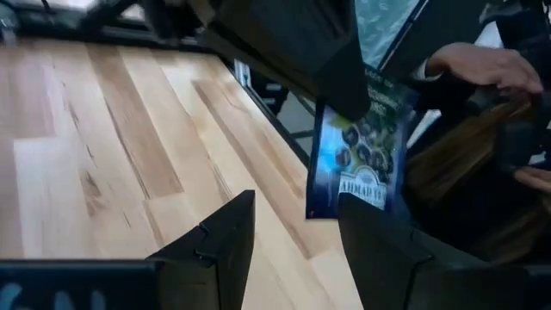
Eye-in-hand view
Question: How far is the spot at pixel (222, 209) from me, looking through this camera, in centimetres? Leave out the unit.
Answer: 9

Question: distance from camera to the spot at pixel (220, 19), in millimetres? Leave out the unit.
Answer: 96

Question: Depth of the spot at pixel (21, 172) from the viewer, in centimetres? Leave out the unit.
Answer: 25

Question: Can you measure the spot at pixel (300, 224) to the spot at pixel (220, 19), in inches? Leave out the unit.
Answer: 11

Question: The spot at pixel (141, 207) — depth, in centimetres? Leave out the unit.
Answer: 27

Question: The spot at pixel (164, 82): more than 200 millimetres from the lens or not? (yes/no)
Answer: Yes

